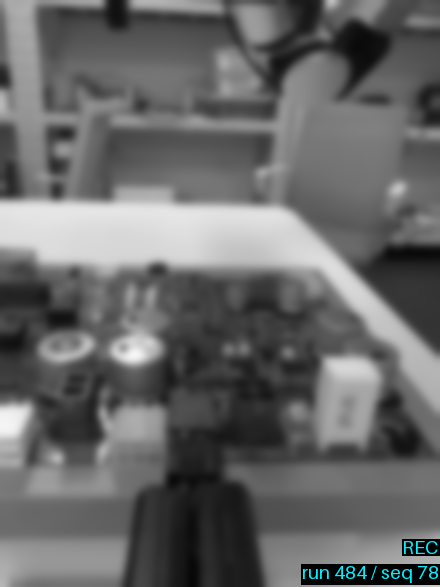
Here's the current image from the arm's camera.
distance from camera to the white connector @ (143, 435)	4.5 inches
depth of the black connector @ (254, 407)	4.8 inches
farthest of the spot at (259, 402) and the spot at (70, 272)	The spot at (70, 272)
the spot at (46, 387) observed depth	5.4 inches
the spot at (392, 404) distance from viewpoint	5.8 inches
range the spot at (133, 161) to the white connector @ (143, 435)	120.3 inches
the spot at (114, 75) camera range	113.0 inches
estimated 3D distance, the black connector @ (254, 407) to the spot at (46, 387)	2.6 inches
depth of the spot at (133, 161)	117.3 inches
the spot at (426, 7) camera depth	101.4 inches
